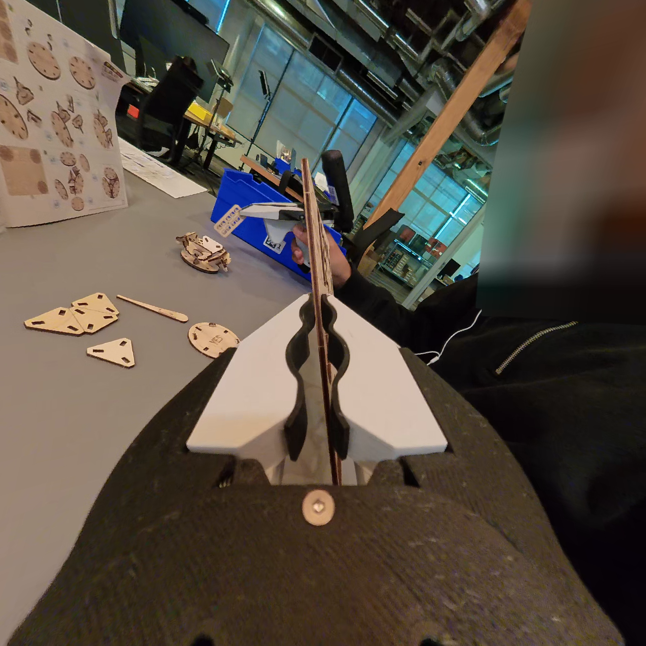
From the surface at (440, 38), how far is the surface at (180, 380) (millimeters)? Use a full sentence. A straight line from the surface at (440, 38) to the surface at (180, 380) would be 4664 millimeters long.
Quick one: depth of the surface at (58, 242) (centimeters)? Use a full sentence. The z-distance from the camera to the surface at (58, 242) is 25.6 centimeters.
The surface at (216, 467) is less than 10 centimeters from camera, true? yep
